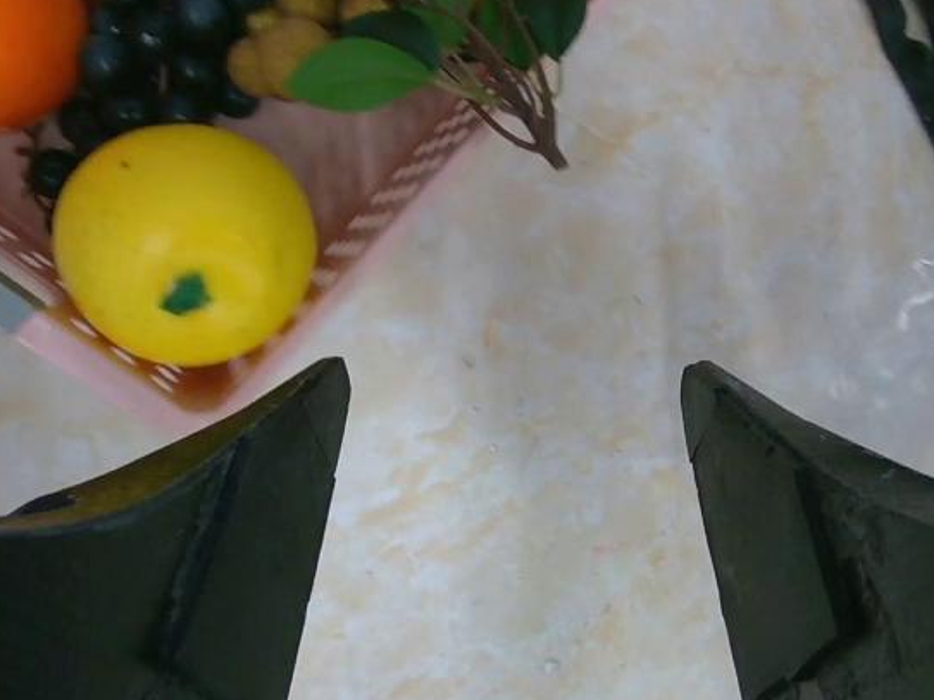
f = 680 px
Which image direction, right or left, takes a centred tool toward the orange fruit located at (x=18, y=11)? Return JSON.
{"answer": "left"}
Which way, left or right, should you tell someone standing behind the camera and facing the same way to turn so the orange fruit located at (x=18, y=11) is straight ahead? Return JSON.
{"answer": "left"}
